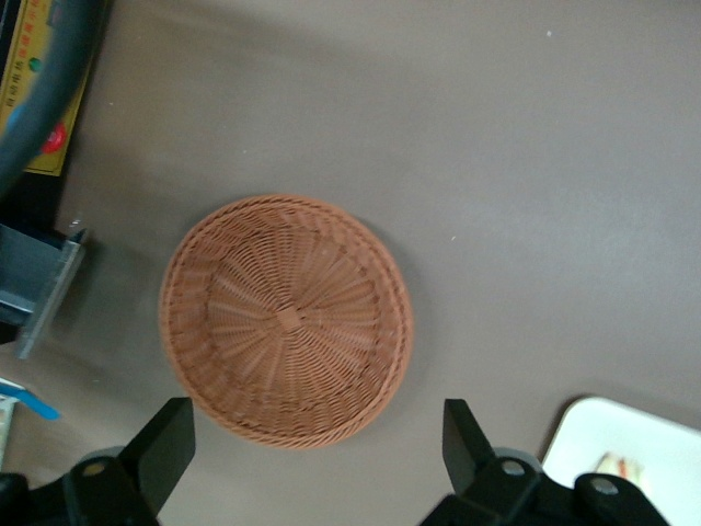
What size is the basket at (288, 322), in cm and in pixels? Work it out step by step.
Physical span: about 29.3 cm
Opposite edges: (193, 227), (378, 413)
Span in the image = sqrt((378 - 193)^2 + (413 - 227)^2) = 262 px
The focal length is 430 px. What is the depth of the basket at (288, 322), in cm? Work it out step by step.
Depth = focal length * physical span / span in the image = 430 * 29.3 / 262 = 48.1 cm
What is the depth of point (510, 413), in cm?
50.6
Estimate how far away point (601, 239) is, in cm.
46.5
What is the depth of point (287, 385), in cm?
52.7
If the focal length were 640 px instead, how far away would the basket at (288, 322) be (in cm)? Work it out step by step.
Depth = focal length * physical span / span in the image = 640 * 29.3 / 262 = 71.6 cm
